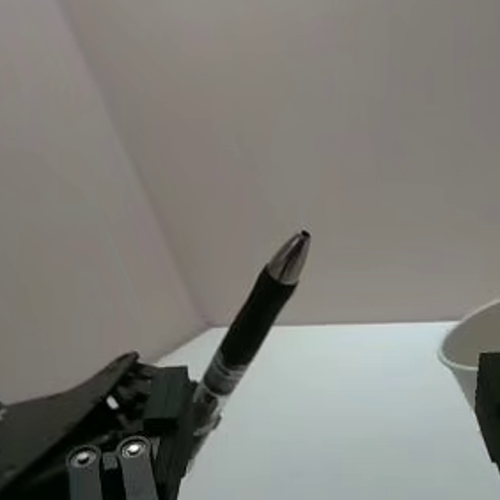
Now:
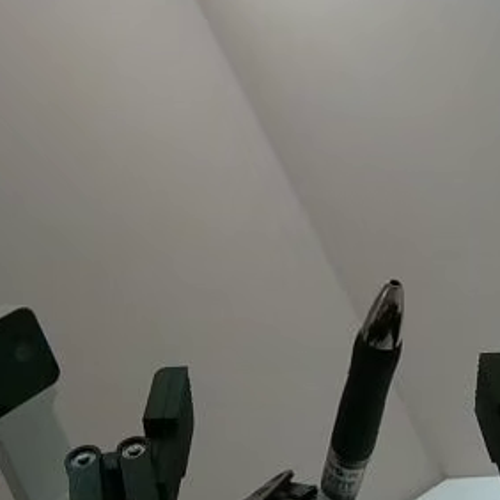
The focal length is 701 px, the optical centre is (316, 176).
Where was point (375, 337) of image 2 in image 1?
[279, 272]
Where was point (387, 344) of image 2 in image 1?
[290, 279]
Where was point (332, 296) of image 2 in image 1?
[115, 155]
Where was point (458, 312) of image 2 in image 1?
[242, 182]
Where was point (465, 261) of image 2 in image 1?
[256, 137]
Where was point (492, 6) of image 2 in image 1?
out of view
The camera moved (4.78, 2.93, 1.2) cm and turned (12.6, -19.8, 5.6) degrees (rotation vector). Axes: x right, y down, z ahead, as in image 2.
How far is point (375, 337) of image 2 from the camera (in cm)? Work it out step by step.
Match in image 1: (279, 272)
Lens distortion: small
Corrected for the turn = (279, 272) rotated by (-12.6, 19.8, -5.6) degrees = (552, 438)
Parallax in x = 552 - 375 = 177 px
Pixels from centre = 552 - 316 = 236 px
Depth = (focal length · move right - pixels from centre · move ahead) / parallax = (701 · 4.78 - 236 · 1.2) / 177 = (3350.78 - 283.2) / 177 = 3067.58 / 177 = 17.3 cm
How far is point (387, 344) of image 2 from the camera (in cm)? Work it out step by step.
Match in image 1: (290, 279)
Lens distortion: small
Corrected for the turn = (290, 279) rotated by (-12.6, 19.8, -5.6) degrees = (566, 446)
Parallax in x = 566 - 387 = 179 px
Pixels from centre = 566 - 316 = 250 px
Depth = (focal length · move right - pixels from centre · move ahead) / parallax = (701 · 4.78 - 250 · 1.2) / 179 = (3350.78 - 300) / 179 = 3050.78 / 179 = 17.0 cm
